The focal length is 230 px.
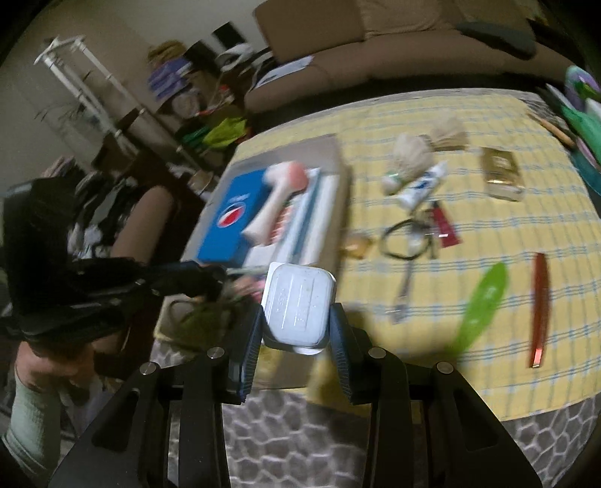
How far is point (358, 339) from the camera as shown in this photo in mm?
88

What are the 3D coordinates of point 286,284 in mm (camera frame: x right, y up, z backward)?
(-4, -18, -118)

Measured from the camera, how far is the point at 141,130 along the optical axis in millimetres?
1159

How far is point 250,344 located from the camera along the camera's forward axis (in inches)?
3.37

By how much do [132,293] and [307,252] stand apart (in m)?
0.21

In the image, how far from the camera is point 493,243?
0.594 feet

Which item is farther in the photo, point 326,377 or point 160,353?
point 160,353

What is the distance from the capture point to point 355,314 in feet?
0.74

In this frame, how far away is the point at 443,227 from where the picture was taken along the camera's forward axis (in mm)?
219

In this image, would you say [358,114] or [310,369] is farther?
[358,114]

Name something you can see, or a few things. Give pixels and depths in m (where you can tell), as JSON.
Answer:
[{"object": "red comb", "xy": [539, 311]}, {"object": "black band", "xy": [404, 240]}, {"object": "tube", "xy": [422, 187], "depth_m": 0.238}, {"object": "white plastic tub", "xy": [298, 304], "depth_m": 0.113}, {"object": "gold packet", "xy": [502, 173]}, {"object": "green strip", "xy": [480, 300], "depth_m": 0.165}]

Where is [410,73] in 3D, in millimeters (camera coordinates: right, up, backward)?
(442, 677, -608)

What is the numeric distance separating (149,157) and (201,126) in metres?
0.88

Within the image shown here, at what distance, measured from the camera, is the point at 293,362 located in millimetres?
175

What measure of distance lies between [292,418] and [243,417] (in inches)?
2.61

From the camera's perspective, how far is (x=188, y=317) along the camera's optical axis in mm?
250

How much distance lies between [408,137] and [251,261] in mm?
253

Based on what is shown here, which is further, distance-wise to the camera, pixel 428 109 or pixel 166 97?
pixel 166 97
